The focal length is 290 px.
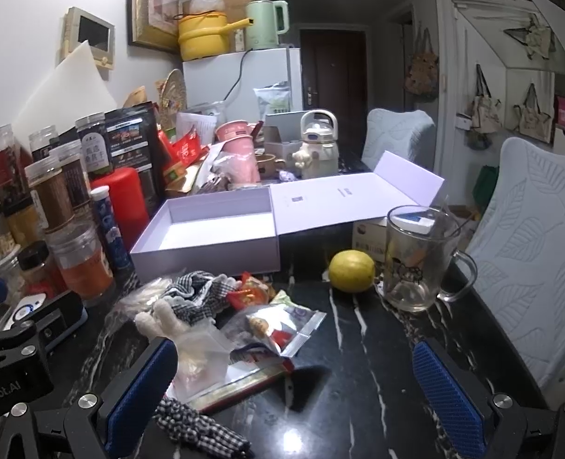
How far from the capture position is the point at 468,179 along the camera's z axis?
75.47 inches

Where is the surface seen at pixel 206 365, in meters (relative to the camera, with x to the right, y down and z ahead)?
(-0.065, 0.112, 0.214)

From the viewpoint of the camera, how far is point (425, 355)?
0.092 m

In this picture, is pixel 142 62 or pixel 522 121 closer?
pixel 142 62

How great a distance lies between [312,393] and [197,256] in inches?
9.60

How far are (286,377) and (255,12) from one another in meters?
1.312

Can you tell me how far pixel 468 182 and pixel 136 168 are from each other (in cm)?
227.8

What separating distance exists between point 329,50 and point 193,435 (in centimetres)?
425.0

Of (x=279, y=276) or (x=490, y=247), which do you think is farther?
(x=490, y=247)

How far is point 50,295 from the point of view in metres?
0.326

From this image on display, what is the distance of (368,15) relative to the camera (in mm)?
2711

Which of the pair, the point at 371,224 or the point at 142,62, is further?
the point at 142,62

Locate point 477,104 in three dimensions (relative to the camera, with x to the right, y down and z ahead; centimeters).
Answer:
(139.1, -95.3, 158.8)

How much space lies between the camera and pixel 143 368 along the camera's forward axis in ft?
0.268

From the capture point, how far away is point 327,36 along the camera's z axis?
3306 mm

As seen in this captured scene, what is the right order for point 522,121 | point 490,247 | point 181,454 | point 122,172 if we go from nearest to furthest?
point 181,454 < point 122,172 < point 490,247 < point 522,121

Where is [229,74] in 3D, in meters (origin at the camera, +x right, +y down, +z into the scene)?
(-0.229, -0.669, 1.091)

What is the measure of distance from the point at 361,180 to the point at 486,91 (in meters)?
1.986

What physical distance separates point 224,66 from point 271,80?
21.1 centimetres

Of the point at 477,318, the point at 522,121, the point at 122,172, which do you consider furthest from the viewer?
the point at 522,121

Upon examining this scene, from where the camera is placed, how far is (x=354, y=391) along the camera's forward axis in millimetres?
229

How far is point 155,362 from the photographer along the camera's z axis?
0.291 feet

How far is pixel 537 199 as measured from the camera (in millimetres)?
427
